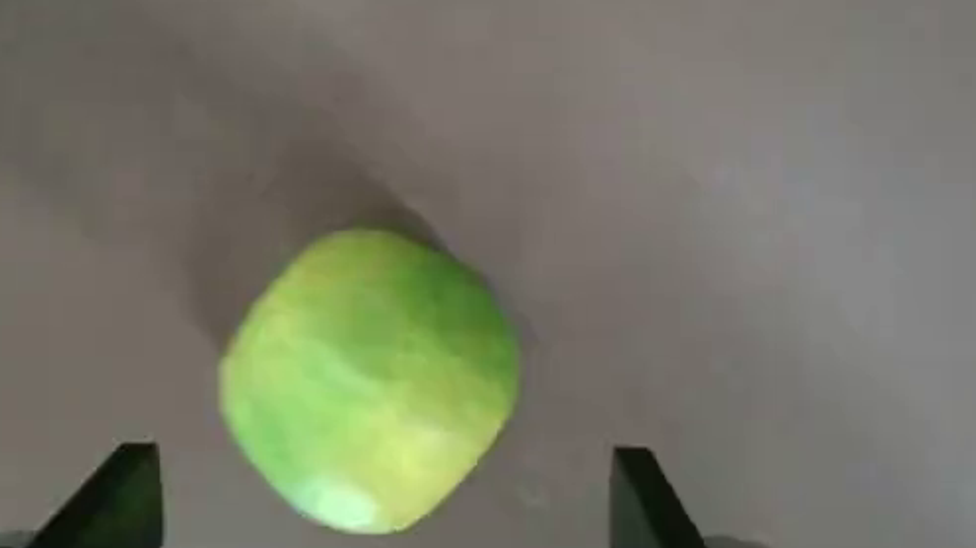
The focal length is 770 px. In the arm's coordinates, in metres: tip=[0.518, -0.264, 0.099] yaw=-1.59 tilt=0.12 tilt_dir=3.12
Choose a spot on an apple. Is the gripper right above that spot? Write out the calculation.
Apple: at (369, 377)
Where the gripper would land: (399, 382)
Error right in the picture ≈ -0.008 m
Error up in the picture ≈ 0.001 m
Picture right, in the arm's axes = (cos(yaw), sin(yaw)) = (cos(-1.59), sin(-1.59)) = (-0.019, -1.000)
Picture up, in the arm's axes = (-sin(yaw), cos(yaw)) = (1.000, -0.019)
Move = error right × picture right + error up × picture up = -0.008 × (-0.019, -1.000) + 0.001 × (1.000, -0.019) = (0.001, 0.008) m
New position = tip + move = (0.518, -0.264) + (0.001, 0.008) = (0.519, -0.256) m
Length of the move = √(0.001² + 0.008²) = 0.008 m
Lined up (within 0.02 m)? 0.008 < 0.02, so yes
